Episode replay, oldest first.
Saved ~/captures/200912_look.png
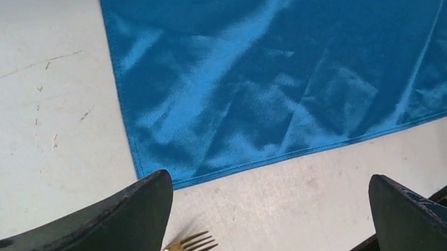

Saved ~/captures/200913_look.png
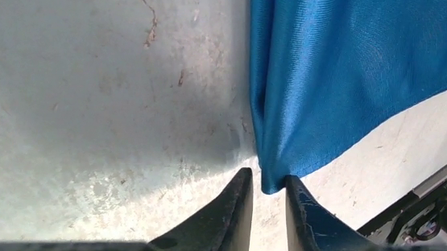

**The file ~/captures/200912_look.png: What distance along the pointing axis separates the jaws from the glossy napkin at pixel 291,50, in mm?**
about 226 mm

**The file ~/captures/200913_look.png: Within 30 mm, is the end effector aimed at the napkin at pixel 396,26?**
no

